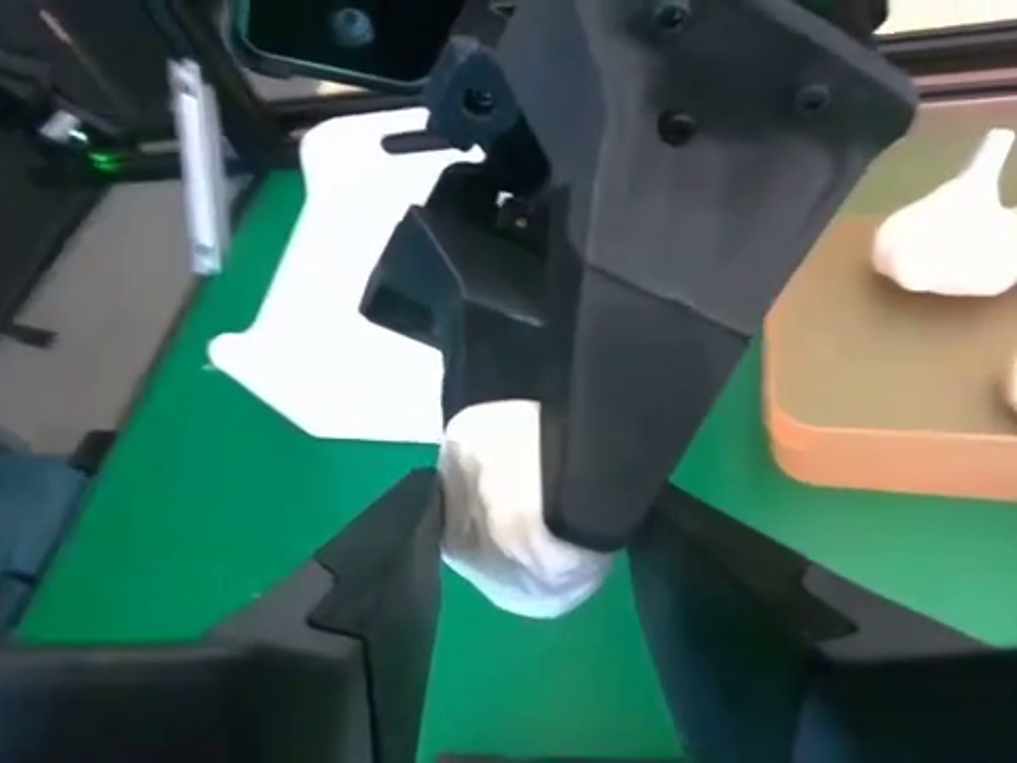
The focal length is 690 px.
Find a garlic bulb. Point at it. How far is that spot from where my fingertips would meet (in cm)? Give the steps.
Where the fingertips would meet: pixel (541, 500), depth ≈ 10.9 cm
Garlic bulb: pixel (952, 242), depth ≈ 32.3 cm
Ahead = object depth - fingertip depth = 32.3 - 10.9 = 21.4 cm
Right of the fingertips ≈ 21.6 cm
Down from the fingertips ≈ -8.5 cm
Straight-line distance = √(ahead² + right² + down²) = √(21.4² + 21.6² + (-8.5)²) = 31.6 cm
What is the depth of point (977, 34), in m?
0.425
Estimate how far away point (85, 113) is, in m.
0.667
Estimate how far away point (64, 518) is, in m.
0.437
